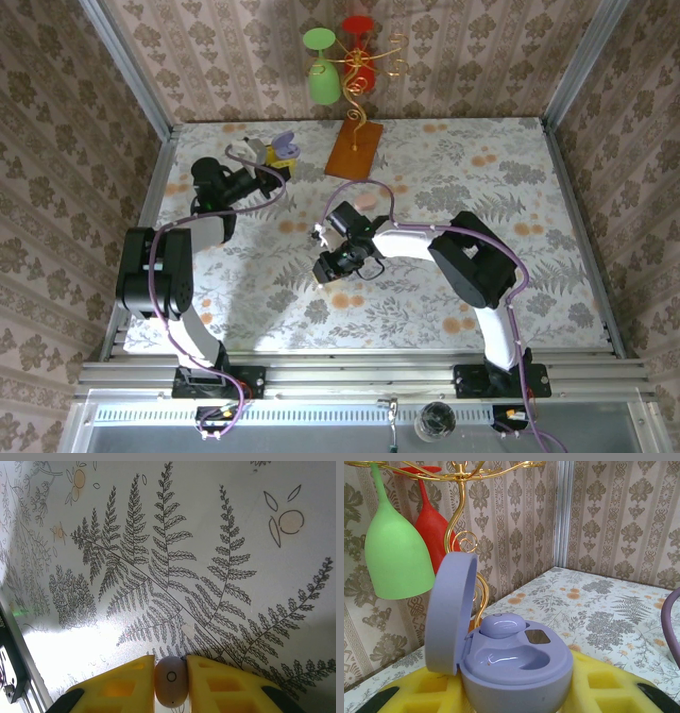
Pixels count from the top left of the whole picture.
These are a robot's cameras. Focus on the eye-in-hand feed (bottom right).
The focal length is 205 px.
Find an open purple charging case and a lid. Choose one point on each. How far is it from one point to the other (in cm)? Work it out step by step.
Open purple charging case: at (519, 671), depth: about 5.7 cm
Lid: at (448, 613), depth: about 5.1 cm
Difference in the image plane: about 2.5 cm
Depth difference = 5.7 - 5.1 = 0.6 cm
Straight-line distance = sqrt(difference in the image plane^2 + depth difference^2) = sqrt(2.5^2 + 0.6^2) = 2.6 cm
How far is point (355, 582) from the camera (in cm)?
33.1
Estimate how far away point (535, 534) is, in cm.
73.4
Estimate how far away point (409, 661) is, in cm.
39.9
